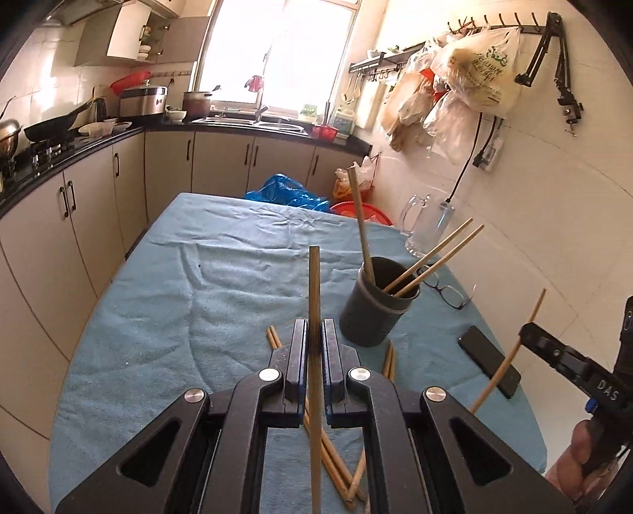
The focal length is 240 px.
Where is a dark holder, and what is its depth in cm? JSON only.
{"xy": [370, 314], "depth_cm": 28.6}
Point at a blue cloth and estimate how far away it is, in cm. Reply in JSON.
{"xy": [183, 318], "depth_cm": 27.3}
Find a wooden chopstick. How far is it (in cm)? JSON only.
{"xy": [423, 261], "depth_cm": 30.0}
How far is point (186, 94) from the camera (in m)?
1.229
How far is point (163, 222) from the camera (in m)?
0.417
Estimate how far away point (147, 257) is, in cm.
33.4
